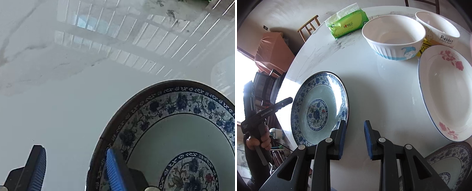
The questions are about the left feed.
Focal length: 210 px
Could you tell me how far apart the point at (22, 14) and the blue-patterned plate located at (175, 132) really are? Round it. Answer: 0.20 m
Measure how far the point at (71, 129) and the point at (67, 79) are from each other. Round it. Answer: 0.05 m
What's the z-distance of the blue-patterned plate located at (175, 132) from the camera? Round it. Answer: 0.19 m
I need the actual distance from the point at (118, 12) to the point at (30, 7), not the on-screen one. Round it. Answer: 0.10 m
